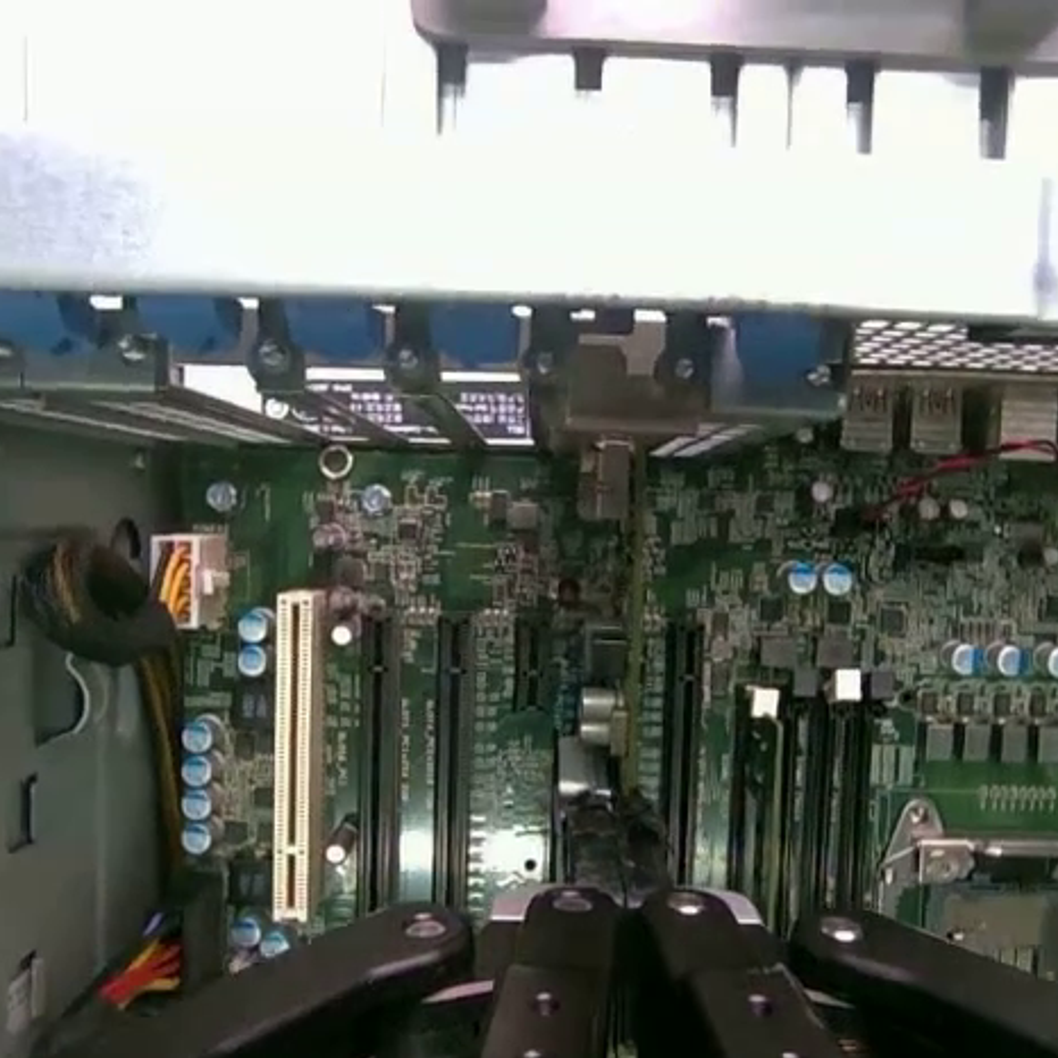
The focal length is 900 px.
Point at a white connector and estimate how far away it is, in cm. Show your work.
Pixel: (300, 834)
Opposite edges: (299, 591), (299, 920)
Size in the image = 920 - 591 = 329 px
Real size ~ 8.6 cm
Depth = focal length * real size / size in the image = 900 * 8.6 / 329 = 23.5 cm
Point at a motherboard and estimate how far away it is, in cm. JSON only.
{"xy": [861, 679], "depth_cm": 23.1}
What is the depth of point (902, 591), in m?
0.244
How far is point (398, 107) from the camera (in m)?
0.255
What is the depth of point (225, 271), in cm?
9.1
